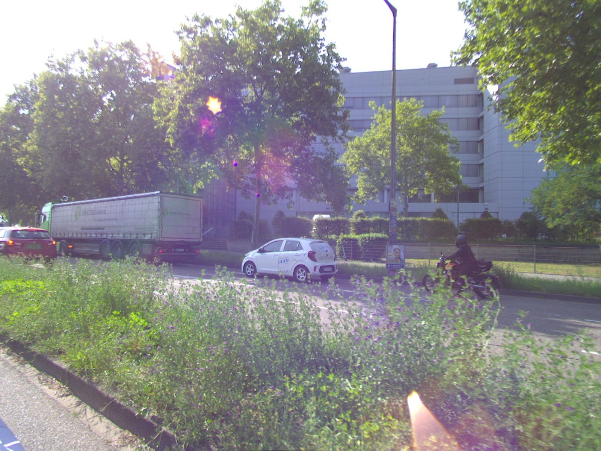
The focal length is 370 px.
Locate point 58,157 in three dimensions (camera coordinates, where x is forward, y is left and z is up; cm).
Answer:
(2424, 1628, 443)

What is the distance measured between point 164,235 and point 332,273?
8890 millimetres

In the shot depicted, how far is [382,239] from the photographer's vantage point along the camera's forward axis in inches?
991

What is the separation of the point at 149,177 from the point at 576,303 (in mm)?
28451

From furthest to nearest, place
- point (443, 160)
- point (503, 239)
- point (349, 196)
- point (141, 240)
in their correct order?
point (443, 160) > point (503, 239) > point (349, 196) > point (141, 240)

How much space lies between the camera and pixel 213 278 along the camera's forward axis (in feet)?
43.5

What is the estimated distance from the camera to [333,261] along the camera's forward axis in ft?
42.5

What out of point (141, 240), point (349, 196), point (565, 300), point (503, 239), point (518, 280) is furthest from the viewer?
point (503, 239)

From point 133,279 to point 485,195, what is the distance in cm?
5835

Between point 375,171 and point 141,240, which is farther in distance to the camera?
point 375,171

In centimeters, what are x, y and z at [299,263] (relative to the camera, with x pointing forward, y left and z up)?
(1228, 4, -120)

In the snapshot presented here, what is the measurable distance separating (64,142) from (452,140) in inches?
1321

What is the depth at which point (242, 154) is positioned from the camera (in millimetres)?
23523

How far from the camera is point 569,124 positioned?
1211 centimetres

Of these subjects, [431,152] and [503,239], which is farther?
[431,152]

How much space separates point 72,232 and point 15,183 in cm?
1705

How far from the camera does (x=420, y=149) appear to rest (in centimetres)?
3414

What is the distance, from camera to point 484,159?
5907cm

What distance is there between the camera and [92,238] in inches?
832

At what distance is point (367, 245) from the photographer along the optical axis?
25338mm

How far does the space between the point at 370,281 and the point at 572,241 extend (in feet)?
79.9

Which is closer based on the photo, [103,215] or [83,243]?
[103,215]

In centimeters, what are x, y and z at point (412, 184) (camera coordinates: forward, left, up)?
(3856, -1123, 399)
